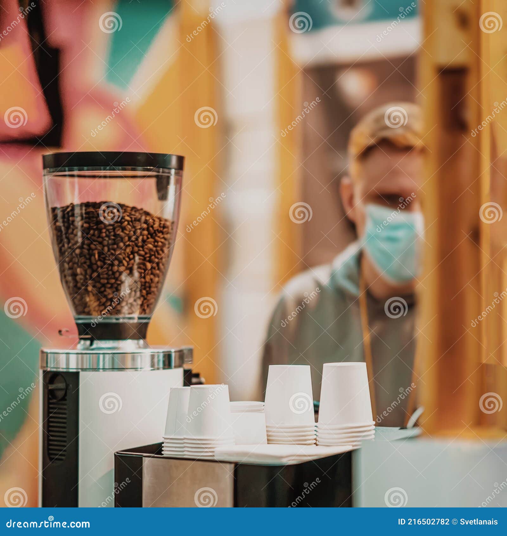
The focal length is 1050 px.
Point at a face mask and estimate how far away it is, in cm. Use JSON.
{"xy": [393, 242], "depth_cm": 154.8}
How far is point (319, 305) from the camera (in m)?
1.60
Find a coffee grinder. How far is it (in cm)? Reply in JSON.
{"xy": [106, 316], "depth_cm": 118.3}
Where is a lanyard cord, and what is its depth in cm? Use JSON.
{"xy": [367, 341], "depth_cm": 154.7}
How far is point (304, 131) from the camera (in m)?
1.60
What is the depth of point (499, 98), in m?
1.49
